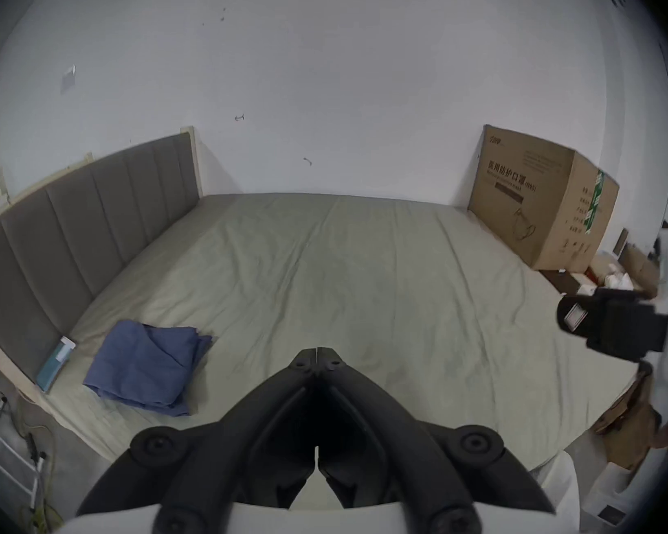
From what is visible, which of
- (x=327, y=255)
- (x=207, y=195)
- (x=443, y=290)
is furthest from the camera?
(x=207, y=195)

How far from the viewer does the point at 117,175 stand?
46.6cm

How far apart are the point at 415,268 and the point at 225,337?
527 mm

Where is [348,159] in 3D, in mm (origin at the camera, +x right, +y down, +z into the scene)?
(78, -516, 1035)

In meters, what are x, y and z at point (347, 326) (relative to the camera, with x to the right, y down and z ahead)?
(0.029, 0.123, 0.472)

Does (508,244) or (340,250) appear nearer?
(340,250)

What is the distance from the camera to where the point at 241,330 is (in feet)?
1.425

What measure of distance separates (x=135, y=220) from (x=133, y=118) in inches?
32.12

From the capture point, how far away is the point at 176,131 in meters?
0.869

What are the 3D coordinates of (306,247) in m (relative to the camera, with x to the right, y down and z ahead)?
(-0.085, -0.059, 0.699)

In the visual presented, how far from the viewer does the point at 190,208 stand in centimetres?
94.1

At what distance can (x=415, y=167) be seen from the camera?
1.062 metres

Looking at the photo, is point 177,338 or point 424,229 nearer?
point 177,338

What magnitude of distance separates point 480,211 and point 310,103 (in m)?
1.010

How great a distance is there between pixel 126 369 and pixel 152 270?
0.353 meters

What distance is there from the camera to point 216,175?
1039 millimetres

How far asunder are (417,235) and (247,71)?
1.036 meters

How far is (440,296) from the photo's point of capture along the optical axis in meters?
0.562

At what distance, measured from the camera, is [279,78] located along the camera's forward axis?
0.786 meters

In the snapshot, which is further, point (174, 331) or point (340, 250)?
point (340, 250)

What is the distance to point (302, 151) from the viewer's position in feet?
3.294

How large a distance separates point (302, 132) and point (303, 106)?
0.412 feet

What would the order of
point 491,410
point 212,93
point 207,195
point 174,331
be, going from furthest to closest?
point 207,195 > point 212,93 > point 174,331 > point 491,410
